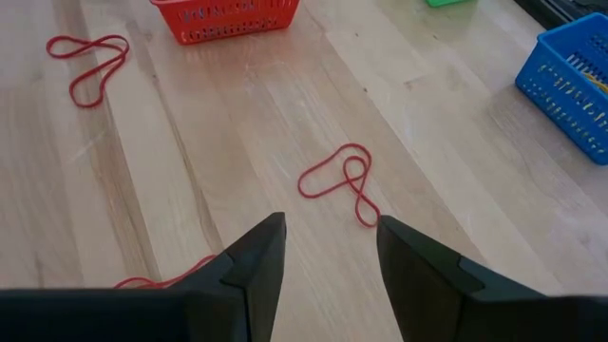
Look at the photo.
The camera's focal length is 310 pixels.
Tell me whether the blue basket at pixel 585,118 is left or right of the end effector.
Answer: Right for the blue basket at pixel 585,118.
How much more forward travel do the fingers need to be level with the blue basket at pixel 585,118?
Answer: Around 20.5cm forward.
